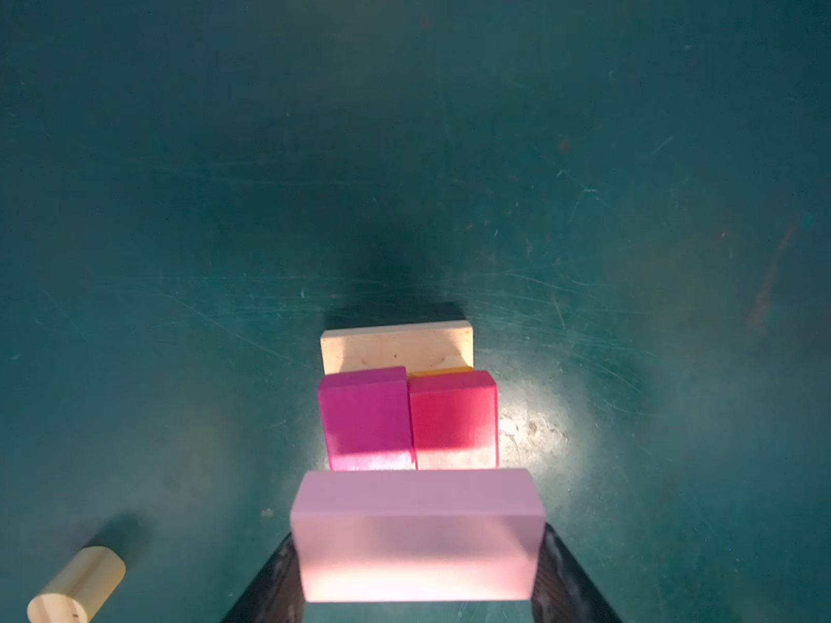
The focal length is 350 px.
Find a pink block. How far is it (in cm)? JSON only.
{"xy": [431, 535], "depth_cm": 8.2}
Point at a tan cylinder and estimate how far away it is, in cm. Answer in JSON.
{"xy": [78, 591], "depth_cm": 19.0}
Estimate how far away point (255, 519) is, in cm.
21.1
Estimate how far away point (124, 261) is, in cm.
16.8
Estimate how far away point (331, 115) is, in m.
0.16
